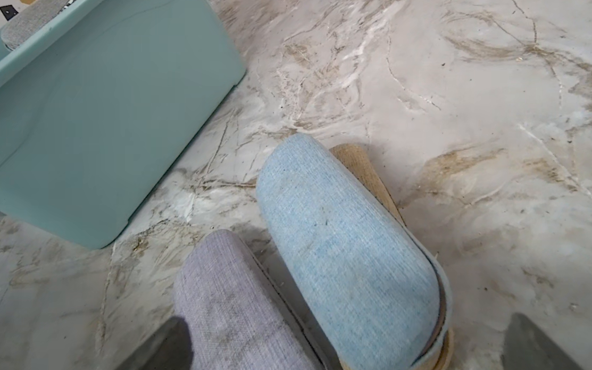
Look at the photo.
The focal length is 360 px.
the surface at (573, 50) distance from viewpoint: 24.3 cm
the surface at (542, 34) depth from viewpoint: 26.5 cm
the surface at (589, 180) camera distance: 19.5 cm
